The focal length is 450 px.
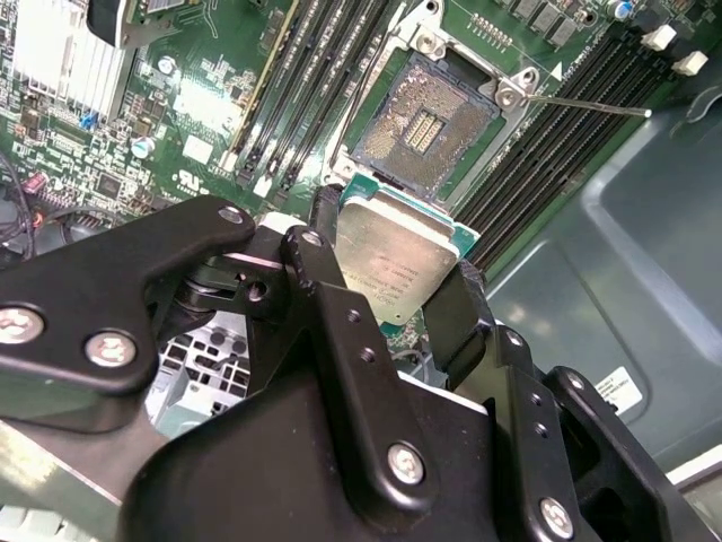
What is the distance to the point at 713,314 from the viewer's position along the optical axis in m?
0.156

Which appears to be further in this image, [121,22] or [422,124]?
[422,124]

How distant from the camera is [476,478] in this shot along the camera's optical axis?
0.253ft

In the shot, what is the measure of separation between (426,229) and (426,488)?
3.76 inches

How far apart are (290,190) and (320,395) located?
18.3cm

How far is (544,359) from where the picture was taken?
21.3cm

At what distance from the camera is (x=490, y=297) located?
0.274 metres

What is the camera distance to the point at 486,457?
0.271 ft

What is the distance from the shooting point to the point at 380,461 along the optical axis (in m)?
0.061

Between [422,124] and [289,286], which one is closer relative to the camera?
[289,286]

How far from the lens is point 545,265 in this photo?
0.242 meters

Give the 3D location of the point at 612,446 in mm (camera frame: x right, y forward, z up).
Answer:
(56, 98, -40)

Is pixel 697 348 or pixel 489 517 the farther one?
pixel 697 348

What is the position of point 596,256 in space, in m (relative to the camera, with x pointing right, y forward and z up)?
(0.113, 0.212, 0.005)

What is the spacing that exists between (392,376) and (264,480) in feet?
0.093

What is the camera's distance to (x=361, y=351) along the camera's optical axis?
8.0 centimetres

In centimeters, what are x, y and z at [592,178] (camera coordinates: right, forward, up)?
(12.5, 23.7, 4.7)

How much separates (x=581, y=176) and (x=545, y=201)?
0.072 feet

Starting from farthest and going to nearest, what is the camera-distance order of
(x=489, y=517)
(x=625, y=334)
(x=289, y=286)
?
(x=625, y=334) → (x=289, y=286) → (x=489, y=517)

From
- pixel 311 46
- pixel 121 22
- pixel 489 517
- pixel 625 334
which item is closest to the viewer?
pixel 489 517

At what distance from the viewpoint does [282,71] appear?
0.208 meters

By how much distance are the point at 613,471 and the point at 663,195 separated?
5.96 inches

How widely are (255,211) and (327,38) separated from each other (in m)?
0.099
